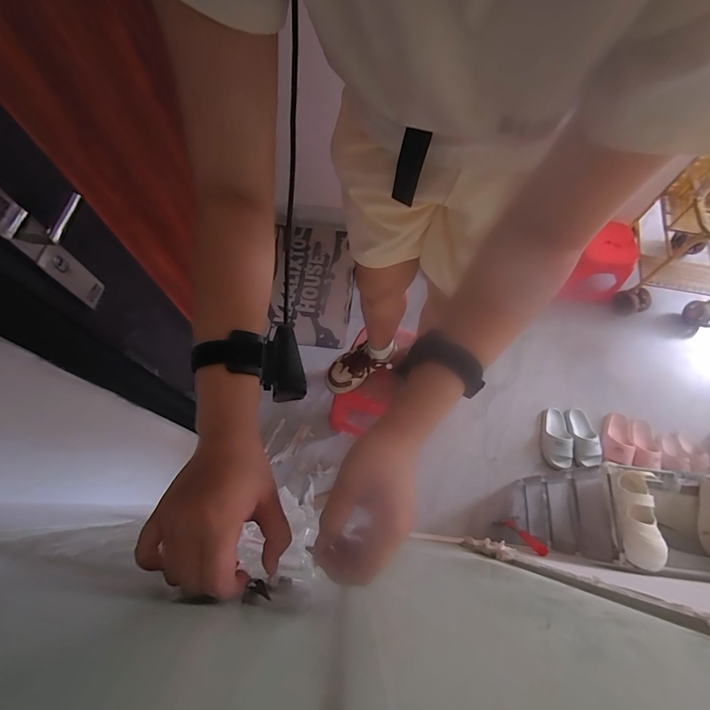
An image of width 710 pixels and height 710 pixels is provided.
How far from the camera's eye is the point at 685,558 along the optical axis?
1.056 m

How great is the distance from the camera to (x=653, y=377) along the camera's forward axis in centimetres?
173.4

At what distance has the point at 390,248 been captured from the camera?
0.621m

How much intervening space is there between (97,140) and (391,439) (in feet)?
3.239

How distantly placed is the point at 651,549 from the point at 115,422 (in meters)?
1.382

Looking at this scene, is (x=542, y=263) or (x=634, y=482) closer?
(x=542, y=263)

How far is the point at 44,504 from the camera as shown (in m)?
0.797

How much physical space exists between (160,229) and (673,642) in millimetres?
1351

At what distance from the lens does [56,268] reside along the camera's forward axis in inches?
28.22

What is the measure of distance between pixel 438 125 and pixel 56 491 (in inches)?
40.67

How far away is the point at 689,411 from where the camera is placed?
5.294 feet

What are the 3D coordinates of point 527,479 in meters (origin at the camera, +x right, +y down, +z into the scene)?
(0.699, 0.503, 1.470)

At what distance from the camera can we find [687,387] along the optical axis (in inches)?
66.36

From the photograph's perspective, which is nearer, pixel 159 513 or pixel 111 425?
pixel 159 513

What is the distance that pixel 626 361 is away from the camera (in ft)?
5.818

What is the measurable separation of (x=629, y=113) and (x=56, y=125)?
937 millimetres

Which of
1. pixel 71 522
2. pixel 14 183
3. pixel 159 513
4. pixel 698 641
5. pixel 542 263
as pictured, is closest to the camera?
pixel 159 513

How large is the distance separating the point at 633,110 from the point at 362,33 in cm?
16.9

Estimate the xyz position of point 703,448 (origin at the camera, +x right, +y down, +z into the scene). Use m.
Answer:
(1.443, 0.387, 1.504)

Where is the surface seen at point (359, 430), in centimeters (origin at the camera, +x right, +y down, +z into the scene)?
(1.9, 31.8, 152.6)

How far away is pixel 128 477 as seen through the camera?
3.344 ft

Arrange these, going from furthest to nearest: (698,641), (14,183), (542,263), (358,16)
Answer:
(14,183) > (698,641) > (542,263) > (358,16)

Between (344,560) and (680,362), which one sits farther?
(680,362)
